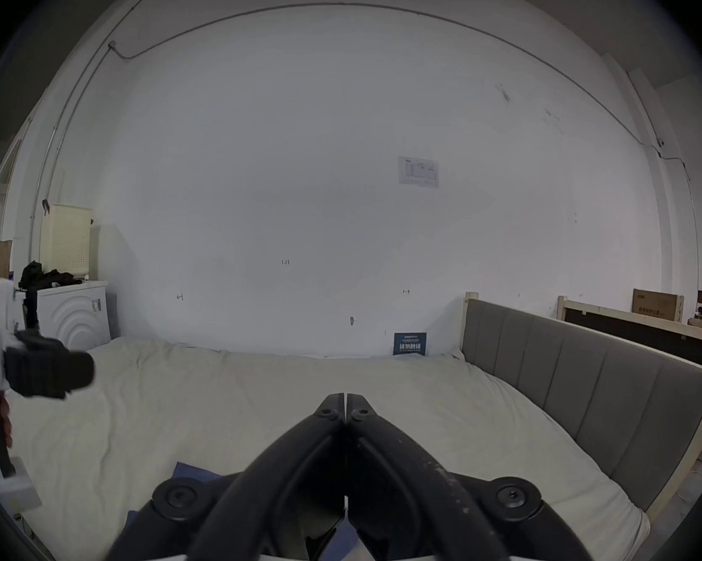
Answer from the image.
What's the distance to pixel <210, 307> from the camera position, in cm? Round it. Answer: 114 cm
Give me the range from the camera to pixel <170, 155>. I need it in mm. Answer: 1083 mm
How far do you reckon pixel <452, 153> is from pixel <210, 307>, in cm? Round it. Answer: 160 cm
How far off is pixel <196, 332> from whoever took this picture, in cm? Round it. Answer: 114 cm
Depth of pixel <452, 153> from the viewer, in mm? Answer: 1174 mm
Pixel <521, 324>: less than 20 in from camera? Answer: no
